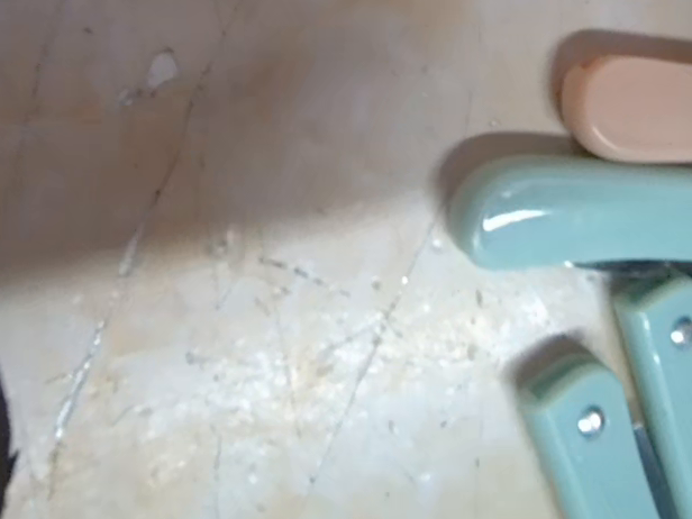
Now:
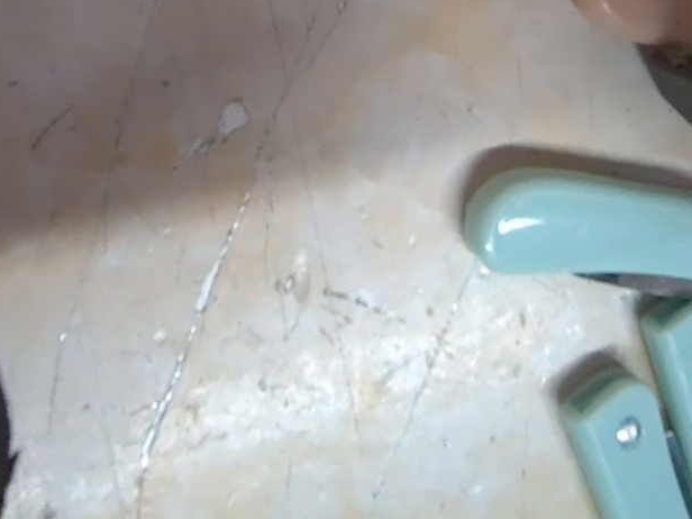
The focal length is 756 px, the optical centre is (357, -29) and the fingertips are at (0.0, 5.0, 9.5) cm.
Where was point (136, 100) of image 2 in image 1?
[56, 46]
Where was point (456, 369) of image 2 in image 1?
[404, 347]
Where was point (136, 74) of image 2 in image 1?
[56, 19]
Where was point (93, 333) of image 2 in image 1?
[5, 293]
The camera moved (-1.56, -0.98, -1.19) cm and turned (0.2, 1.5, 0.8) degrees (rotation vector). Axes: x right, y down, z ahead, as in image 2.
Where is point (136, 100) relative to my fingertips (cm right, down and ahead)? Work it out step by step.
Same point in image 1: (56, 46)
Lens distortion: small
Corrected for the turn = (56, 46) rotated by (-0.2, -1.5, -0.8) degrees = (34, 54)
Parallax in x = 34 - 136 = -102 px
Pixels from centre = 34 - 357 = -323 px
Depth = (focal length * move right - pixels from centre * move ahead) / parallax = (756 * (-1.56) - (-323) * (-1.19)) / (-102) = (-1179.36 - 384.37) / (-102) = -1563.73 / (-102) = 15.3 cm
Right of the camera ≈ -4.5 cm
Down from the camera ≈ 2.4 cm
Offset = (right, down, depth) - fingertips = (-4.5, 2.4, 15.3) - (0.0, 5.0, 9.5) = (-4.5, -2.6, 5.8) cm
If I closed now, would that point be between the fingertips? no
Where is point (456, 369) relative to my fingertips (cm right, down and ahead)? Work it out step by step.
Same point in image 1: (404, 347)
Lens distortion: small
Corrected for the turn = (404, 347) rotated by (-0.2, -1.5, -0.8) degrees = (389, 349)
Parallax in x = 389 - 456 = -67 px
Pixels from centre = 389 - 357 = 32 px
Depth = (focal length * move right - pixels from centre * move ahead) / parallax = (756 * (-1.56) - 32 * (-1.19)) / (-67) = (-1179.36 - (-38.08)) / (-67) = -1141.28 / (-67) = 17.0 cm
Right of the camera ≈ 2.2 cm
Down from the camera ≈ 8.4 cm
Offset = (right, down, depth) - fingertips = (2.2, 8.4, 17.0) - (0.0, 5.0, 9.5) = (2.2, 3.4, 7.5) cm
If I closed now, would that point be between the fingertips? no
